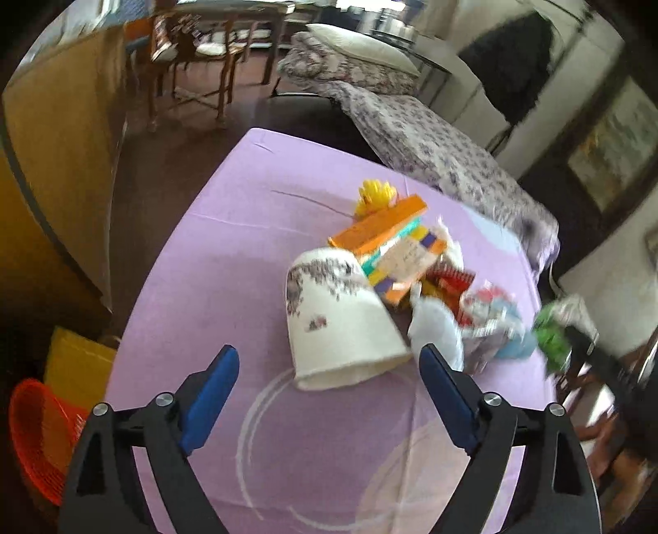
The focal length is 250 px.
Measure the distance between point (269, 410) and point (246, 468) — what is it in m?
0.043

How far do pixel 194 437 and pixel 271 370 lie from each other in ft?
0.311

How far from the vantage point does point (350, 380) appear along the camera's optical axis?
16.1cm

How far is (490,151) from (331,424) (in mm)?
1664

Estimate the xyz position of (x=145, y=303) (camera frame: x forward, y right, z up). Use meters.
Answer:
(0.147, -0.133, -0.017)

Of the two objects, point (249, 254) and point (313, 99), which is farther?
point (313, 99)

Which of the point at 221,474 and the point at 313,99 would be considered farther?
the point at 313,99

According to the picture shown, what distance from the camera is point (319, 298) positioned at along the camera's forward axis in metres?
0.144

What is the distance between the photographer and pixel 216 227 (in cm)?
19.6

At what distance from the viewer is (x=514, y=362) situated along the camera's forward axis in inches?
8.77

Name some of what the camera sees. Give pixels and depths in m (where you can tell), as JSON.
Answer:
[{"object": "orange mesh basket", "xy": [37, 436]}, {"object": "yellow bag", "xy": [78, 366]}, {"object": "yellow tuft", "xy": [376, 195], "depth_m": 0.222}]

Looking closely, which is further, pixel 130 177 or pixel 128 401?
pixel 130 177

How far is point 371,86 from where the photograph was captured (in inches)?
42.66

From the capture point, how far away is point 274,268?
19.4cm

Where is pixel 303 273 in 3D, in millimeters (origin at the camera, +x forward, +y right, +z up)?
(158, -17, 3)

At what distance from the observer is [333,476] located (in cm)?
12.9

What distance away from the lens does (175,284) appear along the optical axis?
0.531 feet

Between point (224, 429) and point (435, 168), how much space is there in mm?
886
